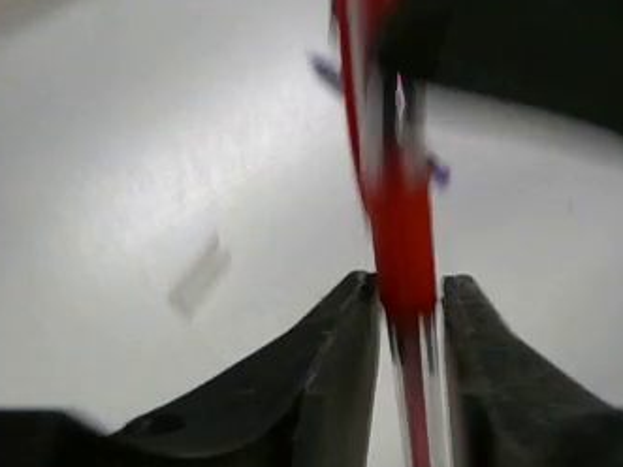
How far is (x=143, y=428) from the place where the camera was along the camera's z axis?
7.8 centimetres

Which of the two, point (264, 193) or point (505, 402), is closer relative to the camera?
point (505, 402)

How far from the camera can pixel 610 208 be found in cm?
49.5

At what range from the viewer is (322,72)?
476mm

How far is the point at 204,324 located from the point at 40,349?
0.264ft

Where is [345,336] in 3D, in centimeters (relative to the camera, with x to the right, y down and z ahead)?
(0.6, 1.6, 11.8)

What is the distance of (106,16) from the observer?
0.457 meters

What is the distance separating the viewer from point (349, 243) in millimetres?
448

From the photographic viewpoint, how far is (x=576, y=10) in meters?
0.096

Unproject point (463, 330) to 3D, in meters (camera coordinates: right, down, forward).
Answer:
(0.023, 0.014, 0.108)

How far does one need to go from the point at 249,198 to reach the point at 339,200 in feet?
0.178

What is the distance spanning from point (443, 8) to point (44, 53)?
1.284 ft

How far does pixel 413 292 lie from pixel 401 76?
4.6 centimetres

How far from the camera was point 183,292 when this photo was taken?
42.1 centimetres

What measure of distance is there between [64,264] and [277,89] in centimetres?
16.0

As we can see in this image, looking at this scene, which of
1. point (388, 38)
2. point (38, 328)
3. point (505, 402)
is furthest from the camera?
point (38, 328)

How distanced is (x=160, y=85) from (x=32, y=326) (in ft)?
0.500

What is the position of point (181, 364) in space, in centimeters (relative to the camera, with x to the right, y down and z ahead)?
(-6.7, 6.9, 41.0)

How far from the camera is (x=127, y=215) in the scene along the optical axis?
426 mm

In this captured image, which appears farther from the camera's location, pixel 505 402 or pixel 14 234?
pixel 14 234

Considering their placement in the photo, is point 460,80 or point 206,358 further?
point 206,358

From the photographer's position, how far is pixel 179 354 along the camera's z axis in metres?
0.411

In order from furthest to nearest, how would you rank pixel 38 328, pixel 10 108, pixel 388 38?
pixel 10 108
pixel 38 328
pixel 388 38
